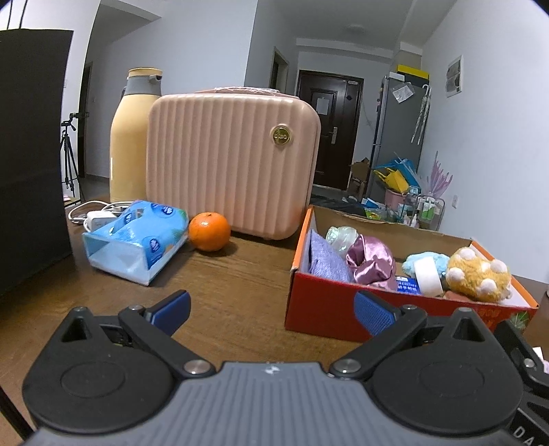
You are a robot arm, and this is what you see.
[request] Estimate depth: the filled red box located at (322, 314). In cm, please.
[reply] about 22.4cm
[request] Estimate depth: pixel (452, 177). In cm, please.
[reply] about 154.9cm
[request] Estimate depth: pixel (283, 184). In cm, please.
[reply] about 37.4cm
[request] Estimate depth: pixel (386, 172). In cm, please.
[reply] about 244.0cm
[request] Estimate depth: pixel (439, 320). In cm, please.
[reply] about 8.3cm
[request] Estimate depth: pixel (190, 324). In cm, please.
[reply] about 23.0cm
